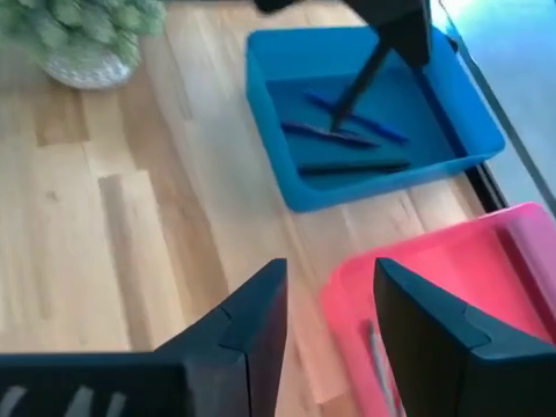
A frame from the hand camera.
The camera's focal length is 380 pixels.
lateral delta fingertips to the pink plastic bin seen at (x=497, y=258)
Probably 21.5 cm to the right.
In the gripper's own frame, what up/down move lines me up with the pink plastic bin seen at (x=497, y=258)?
It's 14.7 cm down in the gripper's frame.
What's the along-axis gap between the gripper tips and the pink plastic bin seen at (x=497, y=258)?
28.6 cm or so.
